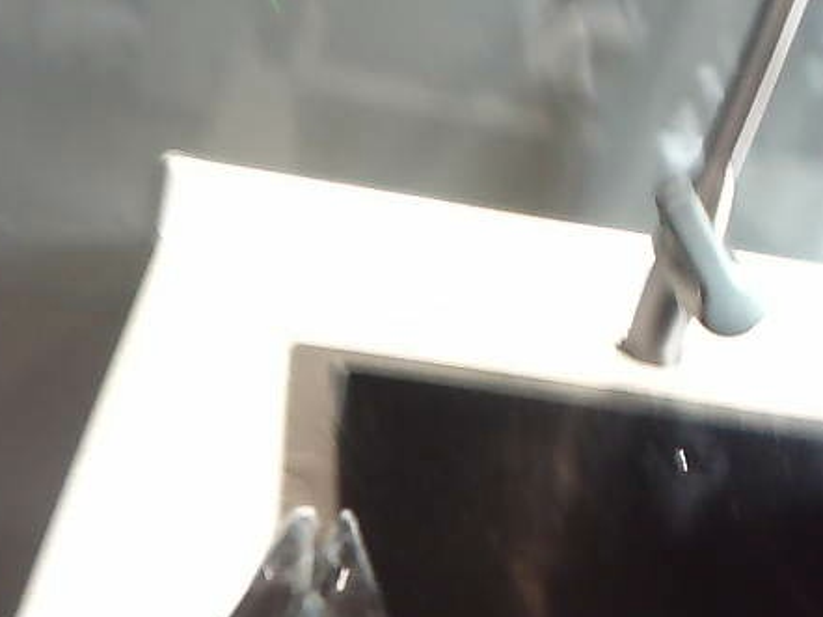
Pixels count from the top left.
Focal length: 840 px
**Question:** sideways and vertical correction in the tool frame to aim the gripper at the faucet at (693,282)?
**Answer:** Right 174mm, down 197mm.

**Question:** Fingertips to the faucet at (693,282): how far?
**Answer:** 436mm.

